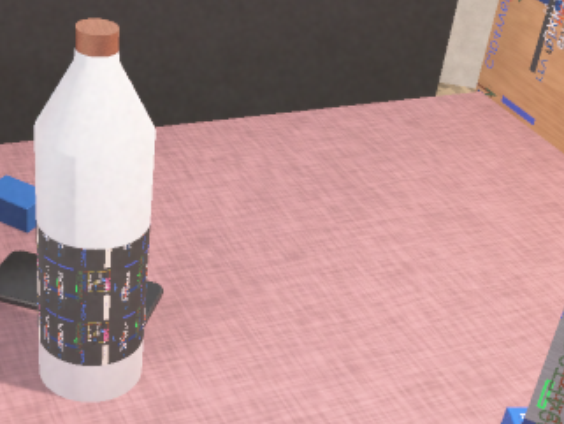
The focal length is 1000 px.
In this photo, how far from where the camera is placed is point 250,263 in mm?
1031

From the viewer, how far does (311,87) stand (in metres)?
1.490

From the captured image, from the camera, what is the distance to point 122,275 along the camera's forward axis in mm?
771

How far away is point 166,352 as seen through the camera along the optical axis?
89.5 cm

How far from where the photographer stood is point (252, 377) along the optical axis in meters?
0.881

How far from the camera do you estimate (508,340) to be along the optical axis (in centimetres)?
97.4
